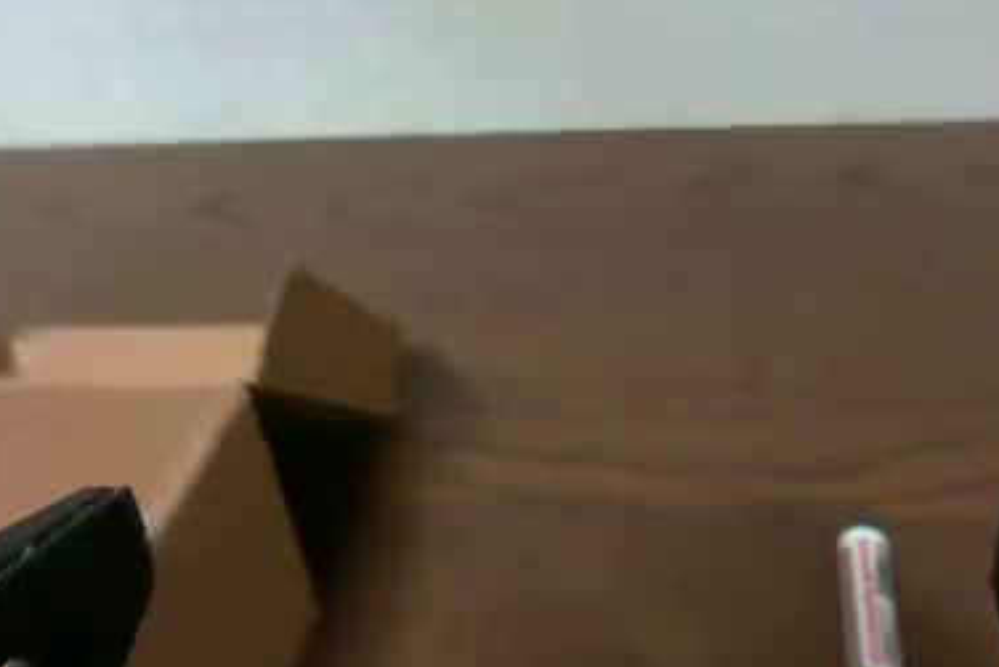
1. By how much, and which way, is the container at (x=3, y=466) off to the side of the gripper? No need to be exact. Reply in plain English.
For the container at (x=3, y=466): 18 centimetres to the left.
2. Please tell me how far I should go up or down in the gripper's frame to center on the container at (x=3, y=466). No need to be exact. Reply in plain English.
In gripper coordinates, the vertical correction needed to align with the container at (x=3, y=466) is 11 centimetres down.
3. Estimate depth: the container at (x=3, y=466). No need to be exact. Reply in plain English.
It's 28 centimetres away.
